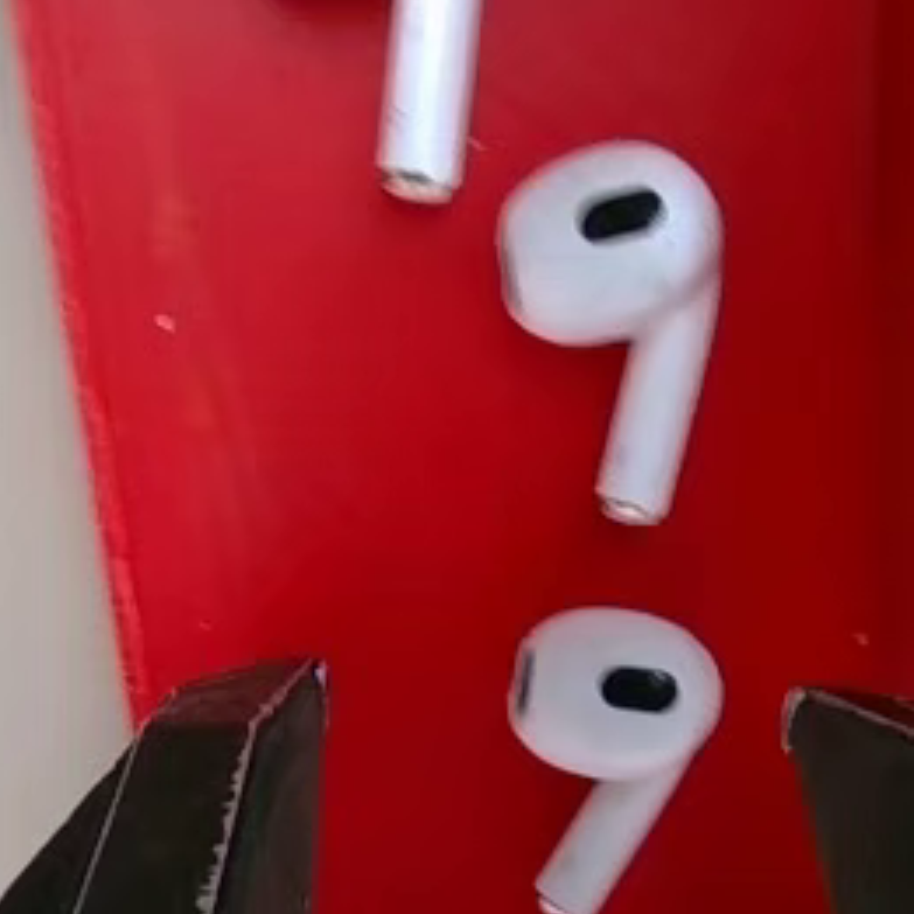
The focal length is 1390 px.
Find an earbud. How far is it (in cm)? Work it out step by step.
Location: (607, 236)
Endpoints: (530, 332), (712, 332)
Apparent size = 712 - 530 = 182 px
True size ≈ 1.5 cm
Distance from the camera = focal length * true size / apparent size = 1390 * 1.5 / 182 = 11.5 cm
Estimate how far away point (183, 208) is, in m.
0.111
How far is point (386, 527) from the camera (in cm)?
12.1
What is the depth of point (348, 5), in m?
0.109
